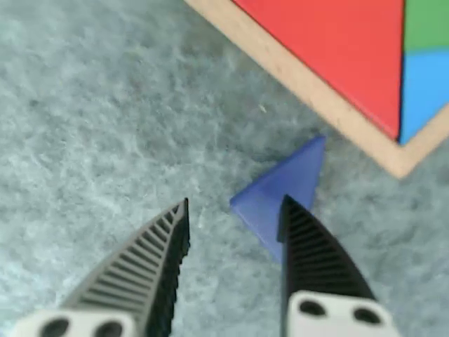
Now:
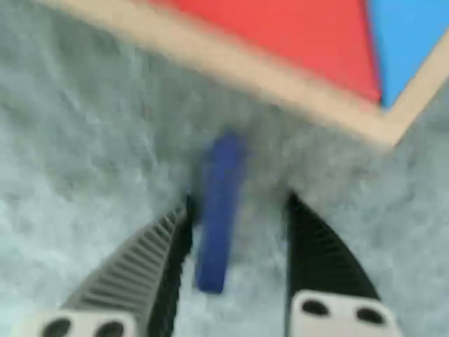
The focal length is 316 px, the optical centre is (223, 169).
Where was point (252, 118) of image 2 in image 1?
[302, 134]
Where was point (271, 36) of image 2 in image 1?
[332, 74]
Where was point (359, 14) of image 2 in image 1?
[394, 74]
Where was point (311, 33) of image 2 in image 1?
[360, 78]
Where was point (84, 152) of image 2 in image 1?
[173, 128]
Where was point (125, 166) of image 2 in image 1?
[197, 147]
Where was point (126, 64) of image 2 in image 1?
[226, 73]
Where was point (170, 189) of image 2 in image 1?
[224, 175]
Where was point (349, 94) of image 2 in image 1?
[378, 128]
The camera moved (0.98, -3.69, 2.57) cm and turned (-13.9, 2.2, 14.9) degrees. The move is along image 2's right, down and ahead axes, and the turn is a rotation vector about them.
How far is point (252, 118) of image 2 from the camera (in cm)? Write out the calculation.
In image 1: (302, 134)
Lens distortion: small
Without the rotation = (302, 134) rotated by (13.9, -2.2, -14.9) degrees = (271, 35)
Parallax in y = 35 - 118 = -83 px
Pixels from centre = 35 - 169 = -134 px
Depth = (focal length * move down - pixels from centre * move ahead) / parallax = (316 * (-3.69) - (-134) * 2.57) / (-83) = (-1166.04 - (-344.38)) / (-83) = -821.66 / (-83) = 9.9 cm
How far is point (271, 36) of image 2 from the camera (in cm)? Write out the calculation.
In image 1: (332, 74)
Lens distortion: small
Without the rotation = (332, 74) rotated by (13.9, -2.2, -14.9) degrees = (289, -43)
Parallax in y = -43 - 36 = -79 px
Pixels from centre = -43 - 169 = -212 px
Depth = (focal length * move down - pixels from centre * move ahead) / parallax = (316 * (-3.69) - (-212) * 2.57) / (-79) = (-1166.04 - (-544.84)) / (-79) = -621.2 / (-79) = 7.9 cm
